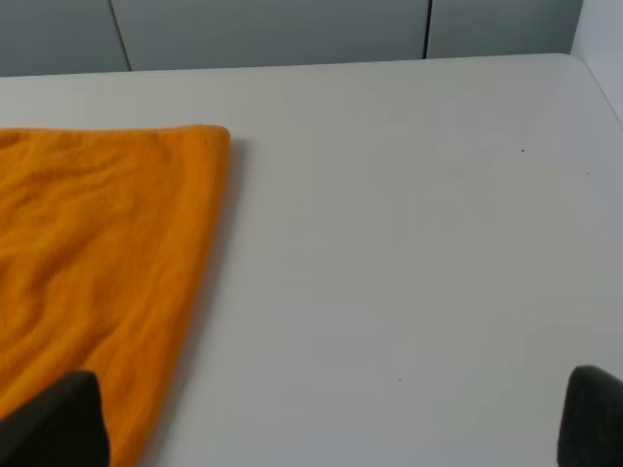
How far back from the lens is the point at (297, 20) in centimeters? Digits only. 70.3
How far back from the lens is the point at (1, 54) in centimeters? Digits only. 75.1
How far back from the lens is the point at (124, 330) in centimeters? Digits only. 40.0
